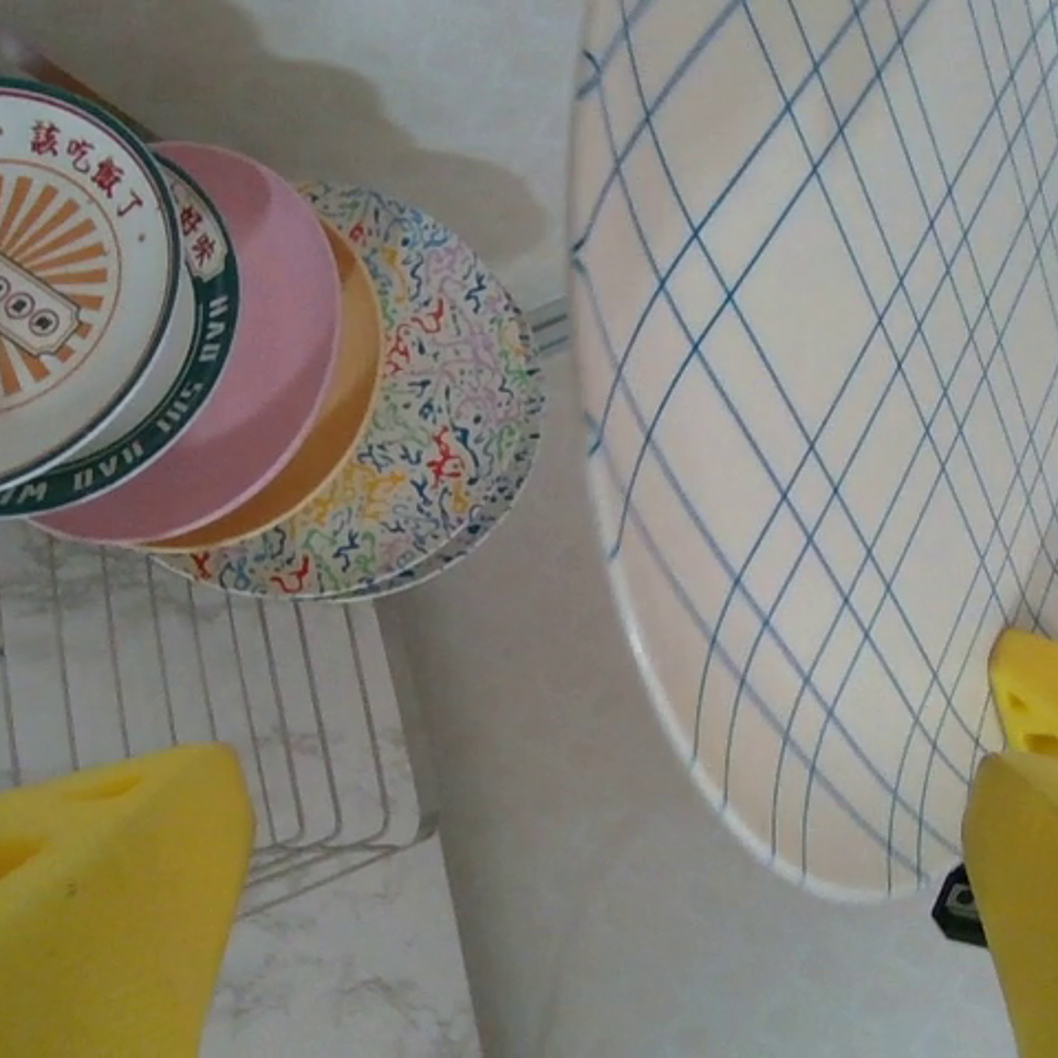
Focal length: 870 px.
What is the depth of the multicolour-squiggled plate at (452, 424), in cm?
50.2
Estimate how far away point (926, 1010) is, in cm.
62.2
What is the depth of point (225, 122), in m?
0.506
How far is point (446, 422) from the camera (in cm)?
48.6
